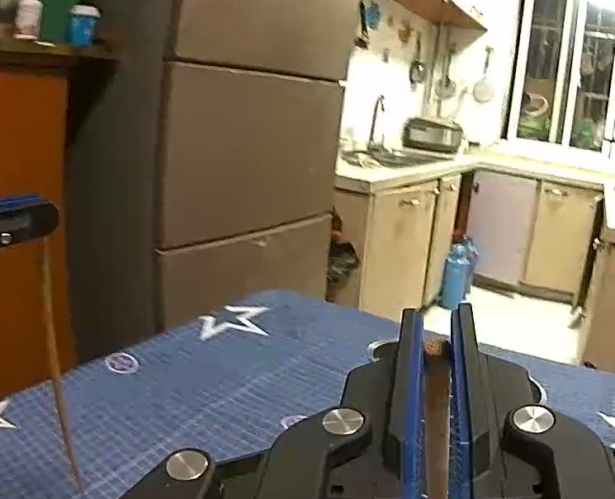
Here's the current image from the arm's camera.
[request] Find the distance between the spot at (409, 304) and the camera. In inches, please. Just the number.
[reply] 94.2
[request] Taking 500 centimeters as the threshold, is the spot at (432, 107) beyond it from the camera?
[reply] no
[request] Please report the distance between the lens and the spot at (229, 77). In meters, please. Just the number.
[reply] 0.964
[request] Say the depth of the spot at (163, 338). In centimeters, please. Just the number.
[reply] 72.2
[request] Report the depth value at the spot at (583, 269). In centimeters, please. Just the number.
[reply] 263.0
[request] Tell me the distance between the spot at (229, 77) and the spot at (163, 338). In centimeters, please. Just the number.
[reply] 52.6
